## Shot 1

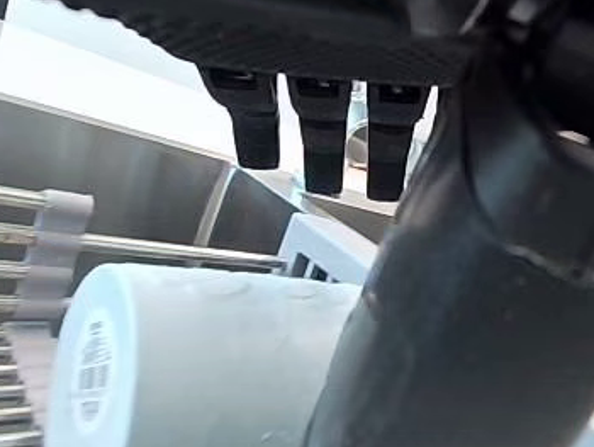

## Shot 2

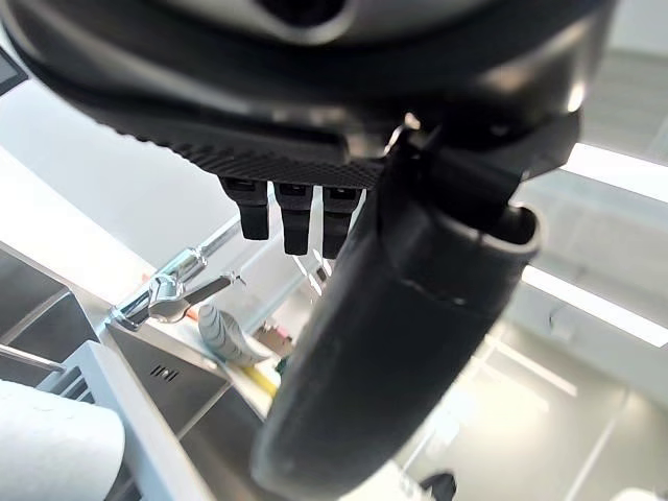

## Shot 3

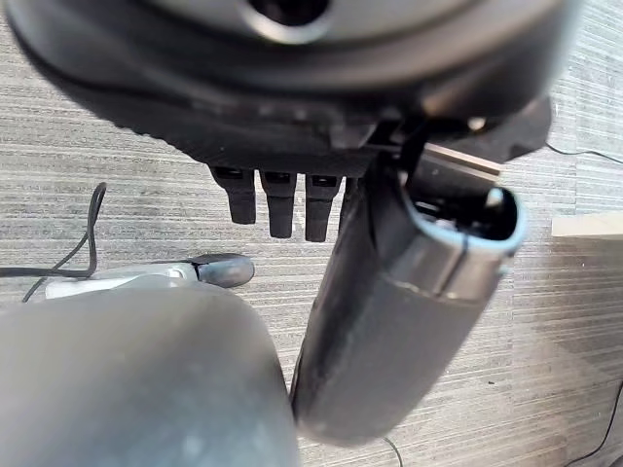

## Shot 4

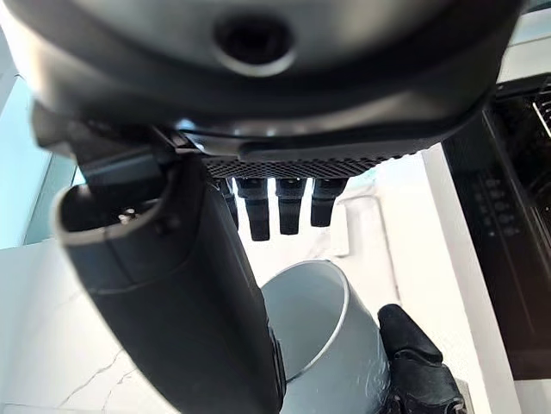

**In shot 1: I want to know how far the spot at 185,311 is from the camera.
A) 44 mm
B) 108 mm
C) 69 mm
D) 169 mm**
D

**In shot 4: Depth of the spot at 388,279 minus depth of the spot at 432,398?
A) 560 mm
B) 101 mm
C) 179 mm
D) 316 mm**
A

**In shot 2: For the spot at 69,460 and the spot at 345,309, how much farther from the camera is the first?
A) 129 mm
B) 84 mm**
A

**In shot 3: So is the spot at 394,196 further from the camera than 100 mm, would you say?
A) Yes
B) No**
B

